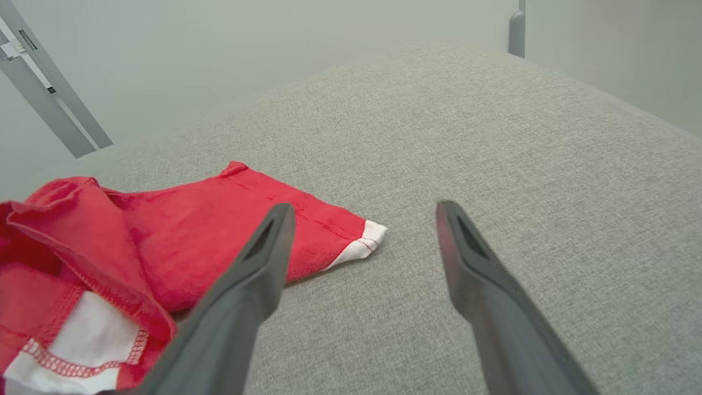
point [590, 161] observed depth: 236mm
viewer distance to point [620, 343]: 160mm
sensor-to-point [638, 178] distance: 218mm
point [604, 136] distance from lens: 251mm
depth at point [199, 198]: 250mm
